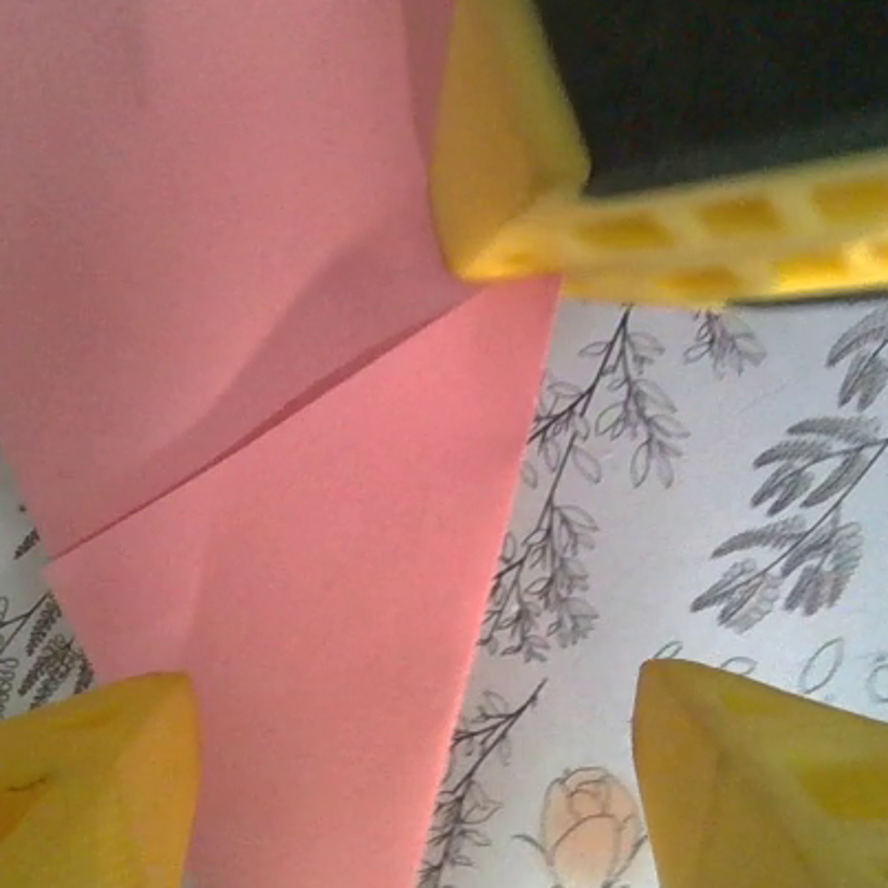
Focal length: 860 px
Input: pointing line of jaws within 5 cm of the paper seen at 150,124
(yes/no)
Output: No
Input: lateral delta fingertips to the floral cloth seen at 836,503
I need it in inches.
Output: Roughly 3.0 in right.
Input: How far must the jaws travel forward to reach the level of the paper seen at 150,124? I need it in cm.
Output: About 6.9 cm.
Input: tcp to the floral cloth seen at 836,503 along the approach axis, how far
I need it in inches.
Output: 2.4 in forward.
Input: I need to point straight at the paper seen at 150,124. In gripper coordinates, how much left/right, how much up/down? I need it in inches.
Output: The gripper should go 1.6 in left and 2.0 in up.
